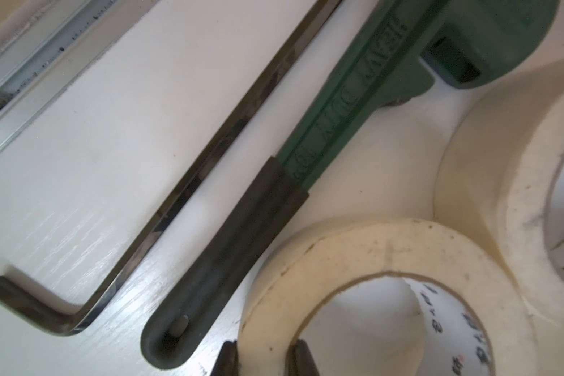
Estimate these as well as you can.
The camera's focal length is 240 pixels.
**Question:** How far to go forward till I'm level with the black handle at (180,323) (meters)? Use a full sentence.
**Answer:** In the pointing direction, the distance still to close between the jaws and the black handle at (180,323) is 0.02 meters.

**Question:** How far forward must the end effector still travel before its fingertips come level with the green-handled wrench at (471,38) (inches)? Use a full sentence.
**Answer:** Along the tool axis, the green-handled wrench at (471,38) sits beyond the tool tip by 2 inches.

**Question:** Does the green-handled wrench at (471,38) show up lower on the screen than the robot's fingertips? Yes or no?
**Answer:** No.

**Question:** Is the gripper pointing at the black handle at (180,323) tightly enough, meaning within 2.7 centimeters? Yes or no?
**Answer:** No.

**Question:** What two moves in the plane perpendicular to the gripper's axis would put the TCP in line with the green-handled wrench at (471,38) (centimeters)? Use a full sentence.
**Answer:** The sideways and vertical offset from the gripper's axis to the green-handled wrench at (471,38) is 8 centimeters to the right and 10 centimeters up.

